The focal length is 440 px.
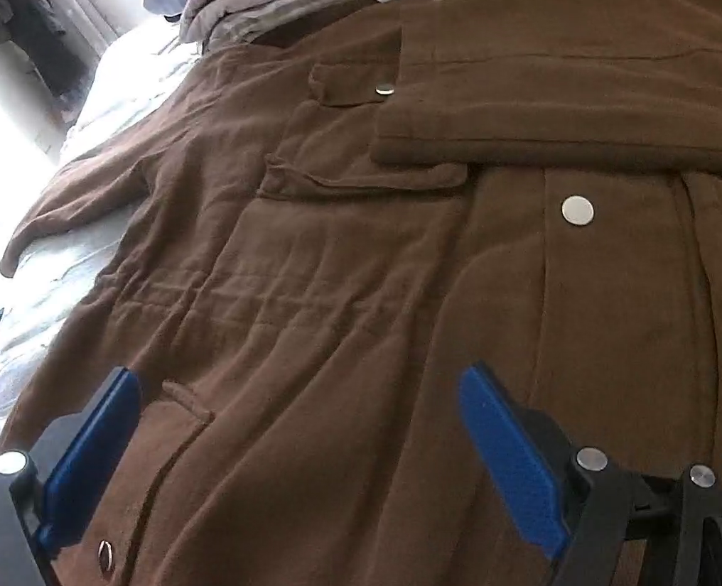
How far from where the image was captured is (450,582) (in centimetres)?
11.6

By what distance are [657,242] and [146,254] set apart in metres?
0.287

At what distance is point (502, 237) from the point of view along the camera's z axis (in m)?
0.192

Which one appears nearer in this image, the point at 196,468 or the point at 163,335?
the point at 196,468

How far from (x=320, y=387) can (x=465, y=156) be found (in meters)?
0.142

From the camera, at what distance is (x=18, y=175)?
1413mm

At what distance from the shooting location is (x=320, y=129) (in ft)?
0.940

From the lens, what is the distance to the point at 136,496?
6.42 inches

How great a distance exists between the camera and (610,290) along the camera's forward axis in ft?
0.508

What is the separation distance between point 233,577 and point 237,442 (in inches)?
2.34

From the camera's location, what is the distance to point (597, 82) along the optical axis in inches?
8.36

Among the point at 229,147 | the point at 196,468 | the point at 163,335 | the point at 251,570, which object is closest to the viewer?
the point at 251,570

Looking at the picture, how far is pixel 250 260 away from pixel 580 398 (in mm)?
182

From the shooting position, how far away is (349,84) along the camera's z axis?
0.983 ft

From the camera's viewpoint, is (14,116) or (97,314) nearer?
(97,314)

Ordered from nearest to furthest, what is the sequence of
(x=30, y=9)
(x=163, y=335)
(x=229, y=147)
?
(x=163, y=335) → (x=229, y=147) → (x=30, y=9)

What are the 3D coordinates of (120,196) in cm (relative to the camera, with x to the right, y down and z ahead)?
(-21.0, -8.3, 33.5)

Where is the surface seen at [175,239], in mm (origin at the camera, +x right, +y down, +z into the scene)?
(-122, -35, 267)

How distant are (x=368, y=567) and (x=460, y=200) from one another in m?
0.169

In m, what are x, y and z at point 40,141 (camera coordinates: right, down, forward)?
(-1.516, -0.708, 1.583)

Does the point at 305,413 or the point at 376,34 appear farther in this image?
the point at 376,34

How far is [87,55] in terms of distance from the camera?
1567mm

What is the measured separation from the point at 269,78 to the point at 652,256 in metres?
0.333
